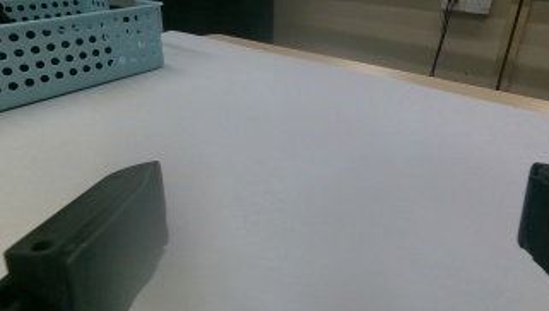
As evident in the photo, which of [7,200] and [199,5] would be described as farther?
[199,5]

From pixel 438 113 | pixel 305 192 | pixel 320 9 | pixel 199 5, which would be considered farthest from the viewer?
pixel 320 9

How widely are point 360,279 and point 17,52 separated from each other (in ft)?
1.310

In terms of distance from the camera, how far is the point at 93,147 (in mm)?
332

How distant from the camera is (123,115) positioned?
15.28 inches

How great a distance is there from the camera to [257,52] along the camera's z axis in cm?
57.0

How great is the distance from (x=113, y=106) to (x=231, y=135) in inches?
5.97

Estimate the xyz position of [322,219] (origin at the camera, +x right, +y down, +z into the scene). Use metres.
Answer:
(0.031, 0.041, 0.238)

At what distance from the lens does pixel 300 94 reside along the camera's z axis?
42.2cm

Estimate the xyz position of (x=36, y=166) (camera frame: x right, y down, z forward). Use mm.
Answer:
(-187, 9, 309)

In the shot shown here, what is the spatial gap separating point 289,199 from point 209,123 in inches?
5.66

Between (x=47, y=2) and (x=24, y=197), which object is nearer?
(x=24, y=197)

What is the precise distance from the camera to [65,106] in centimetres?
41.1

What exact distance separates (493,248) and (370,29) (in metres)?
1.468

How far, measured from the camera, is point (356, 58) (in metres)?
1.623

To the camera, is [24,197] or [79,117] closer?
[24,197]

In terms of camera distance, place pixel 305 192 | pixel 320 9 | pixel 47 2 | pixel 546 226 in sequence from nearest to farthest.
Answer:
pixel 546 226, pixel 305 192, pixel 47 2, pixel 320 9

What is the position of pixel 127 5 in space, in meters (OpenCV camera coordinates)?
(-0.202, -0.207, 0.528)

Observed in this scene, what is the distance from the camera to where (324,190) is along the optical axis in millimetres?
266

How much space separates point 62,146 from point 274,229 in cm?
21.8

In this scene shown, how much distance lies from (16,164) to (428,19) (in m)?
1.432

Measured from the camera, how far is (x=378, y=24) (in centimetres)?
149.6

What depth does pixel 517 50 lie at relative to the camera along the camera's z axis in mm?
1253
